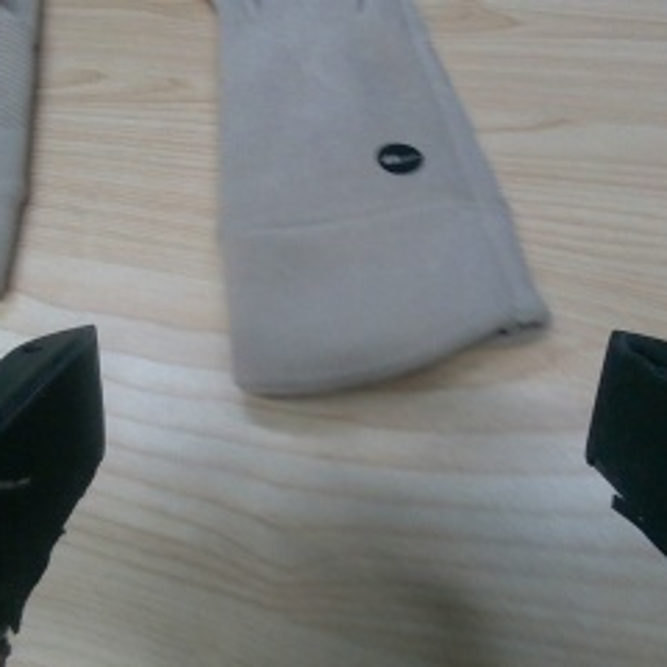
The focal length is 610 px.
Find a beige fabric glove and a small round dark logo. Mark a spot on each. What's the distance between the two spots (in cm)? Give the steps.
Beige fabric glove: pixel (379, 270), depth ≈ 16.8 cm
Small round dark logo: pixel (398, 159), depth ≈ 19.0 cm
Gap in the image plane ≈ 3.8 cm
Depth gap = 19.0 - 16.8 = 2.2 cm
Straight-line distance = √(gap in the image plane² + depth gap²) = √(3.8² + 2.2²) = 4.4 cm
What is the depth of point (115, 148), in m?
0.224
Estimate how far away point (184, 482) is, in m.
0.151
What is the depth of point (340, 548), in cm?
13.9
